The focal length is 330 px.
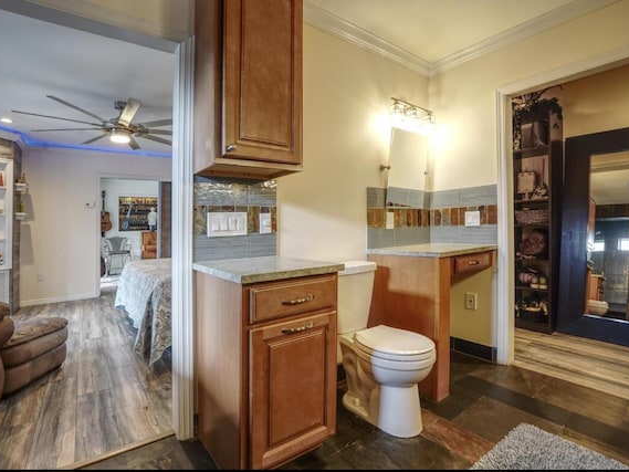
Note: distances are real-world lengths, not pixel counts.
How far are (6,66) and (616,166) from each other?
5.13m

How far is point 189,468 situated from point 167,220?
5.64m

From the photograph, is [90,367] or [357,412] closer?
[357,412]

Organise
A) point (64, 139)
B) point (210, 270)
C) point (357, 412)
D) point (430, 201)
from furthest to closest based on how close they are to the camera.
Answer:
1. point (64, 139)
2. point (430, 201)
3. point (357, 412)
4. point (210, 270)

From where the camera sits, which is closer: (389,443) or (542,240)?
(389,443)

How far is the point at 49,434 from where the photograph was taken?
1.65 m

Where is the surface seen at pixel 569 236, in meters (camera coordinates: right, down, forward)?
(2.45, 0.00, 3.23)

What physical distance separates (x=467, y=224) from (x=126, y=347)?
10.3 ft

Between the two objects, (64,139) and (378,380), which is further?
(64,139)

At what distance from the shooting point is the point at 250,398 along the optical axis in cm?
126

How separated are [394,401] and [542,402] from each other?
3.25 ft

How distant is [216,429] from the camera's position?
146 cm

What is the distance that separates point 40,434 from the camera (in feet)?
5.41

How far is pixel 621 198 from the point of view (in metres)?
2.96

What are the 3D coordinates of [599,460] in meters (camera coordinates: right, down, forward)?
(1.23, 0.97, 1.46)

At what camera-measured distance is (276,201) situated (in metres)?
1.96

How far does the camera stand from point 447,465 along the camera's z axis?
57.0 inches

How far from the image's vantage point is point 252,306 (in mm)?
1262

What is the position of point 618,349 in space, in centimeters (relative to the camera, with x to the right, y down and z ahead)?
(254, 95, 283)

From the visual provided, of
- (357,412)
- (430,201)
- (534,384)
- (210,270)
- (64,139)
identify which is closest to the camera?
(210,270)

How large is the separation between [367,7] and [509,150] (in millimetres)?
1461

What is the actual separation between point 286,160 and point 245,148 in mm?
221

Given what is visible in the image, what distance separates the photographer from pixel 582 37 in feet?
7.06
